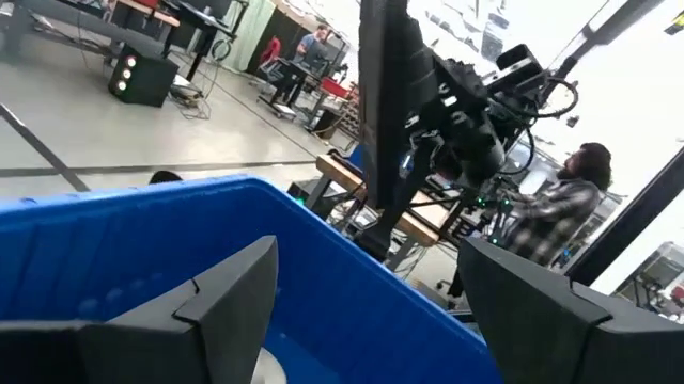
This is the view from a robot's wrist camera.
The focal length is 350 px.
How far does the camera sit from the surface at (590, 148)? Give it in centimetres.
192.7
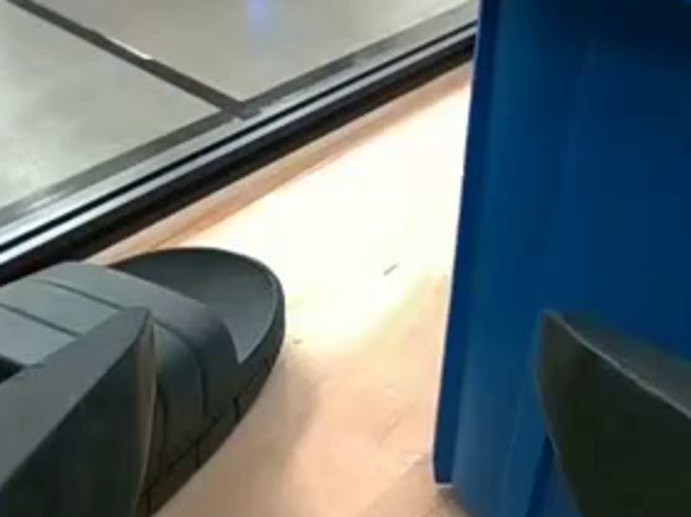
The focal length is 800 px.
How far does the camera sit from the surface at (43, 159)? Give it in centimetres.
215.4
